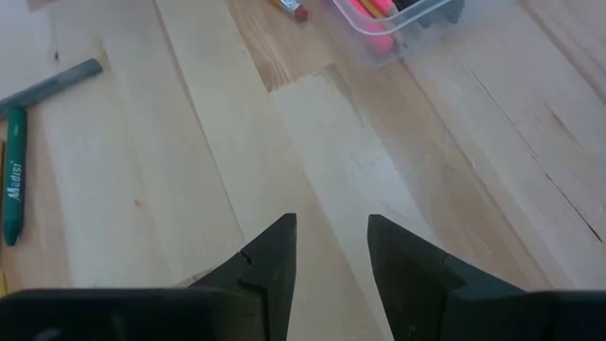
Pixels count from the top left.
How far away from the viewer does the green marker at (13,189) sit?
About 17.8 cm.
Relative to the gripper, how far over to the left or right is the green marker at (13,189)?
Maybe 18.1 cm left.
